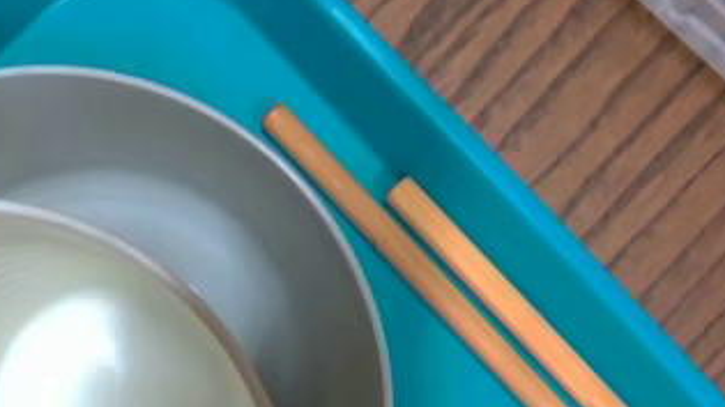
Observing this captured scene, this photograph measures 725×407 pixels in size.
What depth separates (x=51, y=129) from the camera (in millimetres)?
138

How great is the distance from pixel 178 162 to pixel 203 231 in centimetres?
1.9

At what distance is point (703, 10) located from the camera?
0.607 ft

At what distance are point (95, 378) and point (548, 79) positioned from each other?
0.404 ft

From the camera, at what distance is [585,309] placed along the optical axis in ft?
0.56

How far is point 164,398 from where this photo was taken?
0.473ft

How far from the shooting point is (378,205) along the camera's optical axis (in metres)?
0.17

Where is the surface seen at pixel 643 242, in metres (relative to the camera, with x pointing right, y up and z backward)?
(0.065, -0.010, -0.184)

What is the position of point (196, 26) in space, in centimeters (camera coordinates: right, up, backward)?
(-3.9, 4.1, -17.5)

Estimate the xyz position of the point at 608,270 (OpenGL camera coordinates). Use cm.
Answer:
(5.7, -1.6, -18.3)

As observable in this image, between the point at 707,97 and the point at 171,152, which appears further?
the point at 707,97

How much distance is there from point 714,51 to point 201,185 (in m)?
0.12

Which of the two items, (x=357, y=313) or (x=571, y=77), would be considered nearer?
(x=357, y=313)

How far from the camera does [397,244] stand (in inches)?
6.69

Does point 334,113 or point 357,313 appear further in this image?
point 334,113

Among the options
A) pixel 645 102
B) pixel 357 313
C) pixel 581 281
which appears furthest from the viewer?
pixel 645 102

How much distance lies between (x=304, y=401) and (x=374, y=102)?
0.07 m

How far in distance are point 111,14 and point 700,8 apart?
13.5 centimetres

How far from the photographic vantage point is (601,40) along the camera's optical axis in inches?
7.38

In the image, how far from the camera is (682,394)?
0.17 m

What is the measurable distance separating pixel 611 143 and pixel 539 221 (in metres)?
0.03

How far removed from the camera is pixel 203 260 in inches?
6.23

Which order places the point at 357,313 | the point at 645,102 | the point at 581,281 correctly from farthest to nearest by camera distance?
the point at 645,102, the point at 581,281, the point at 357,313
